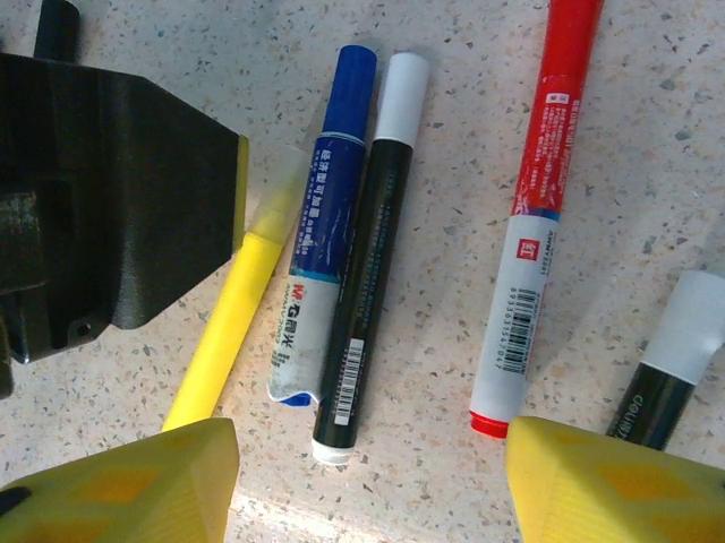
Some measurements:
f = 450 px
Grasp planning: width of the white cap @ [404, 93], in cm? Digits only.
1.5
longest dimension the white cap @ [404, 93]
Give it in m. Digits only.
0.031
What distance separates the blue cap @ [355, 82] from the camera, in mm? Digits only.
156
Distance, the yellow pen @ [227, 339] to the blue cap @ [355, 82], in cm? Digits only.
10.6
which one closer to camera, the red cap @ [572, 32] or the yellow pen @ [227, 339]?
red cap
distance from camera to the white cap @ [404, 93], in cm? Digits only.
15.1
